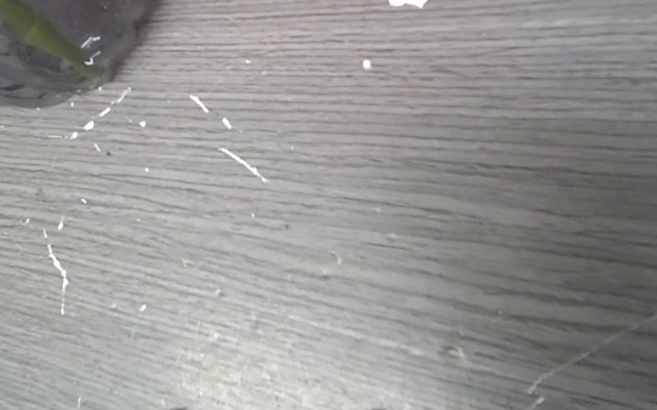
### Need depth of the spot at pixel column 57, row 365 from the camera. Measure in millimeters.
Roughly 222 mm.

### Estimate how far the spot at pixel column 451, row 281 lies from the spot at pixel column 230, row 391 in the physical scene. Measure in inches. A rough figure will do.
Roughly 3 in.

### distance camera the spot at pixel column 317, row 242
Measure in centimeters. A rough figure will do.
Roughly 18 cm.

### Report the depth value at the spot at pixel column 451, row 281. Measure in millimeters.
Roughly 164 mm.

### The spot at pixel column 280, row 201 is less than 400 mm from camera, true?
Yep.

